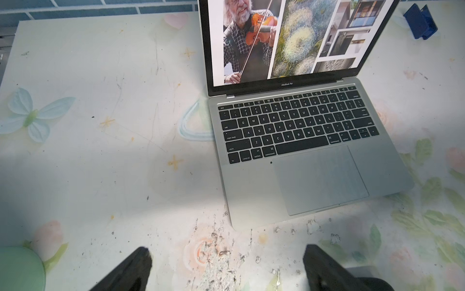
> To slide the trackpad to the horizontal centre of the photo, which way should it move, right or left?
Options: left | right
left
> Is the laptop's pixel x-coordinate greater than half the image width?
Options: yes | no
yes
